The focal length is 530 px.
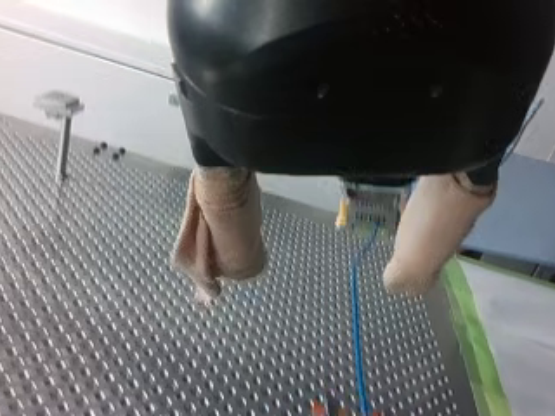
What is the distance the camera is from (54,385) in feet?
1.365

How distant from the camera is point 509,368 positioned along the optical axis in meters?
0.614

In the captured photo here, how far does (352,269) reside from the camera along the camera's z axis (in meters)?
0.719

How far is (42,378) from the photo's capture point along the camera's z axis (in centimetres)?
41.9

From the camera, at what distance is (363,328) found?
1.967 ft

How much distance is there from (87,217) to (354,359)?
363 millimetres

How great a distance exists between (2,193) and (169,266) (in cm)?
22.6

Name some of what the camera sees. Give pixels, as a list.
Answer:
- blue cable (358, 319)

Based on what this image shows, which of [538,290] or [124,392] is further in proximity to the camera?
[538,290]

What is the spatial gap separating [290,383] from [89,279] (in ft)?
0.757

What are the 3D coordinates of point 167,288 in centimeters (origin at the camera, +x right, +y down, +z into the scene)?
(-11.8, 8.6, 56.8)

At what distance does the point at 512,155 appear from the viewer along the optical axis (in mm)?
1297

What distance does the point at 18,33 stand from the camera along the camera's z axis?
1.275 meters

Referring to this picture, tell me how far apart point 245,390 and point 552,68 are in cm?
134.4

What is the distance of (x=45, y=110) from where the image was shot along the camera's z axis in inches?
25.75

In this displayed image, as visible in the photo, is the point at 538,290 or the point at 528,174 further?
the point at 528,174

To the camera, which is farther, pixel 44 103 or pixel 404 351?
pixel 44 103

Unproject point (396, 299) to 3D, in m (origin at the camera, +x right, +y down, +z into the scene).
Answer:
(0.155, 0.119, 0.680)
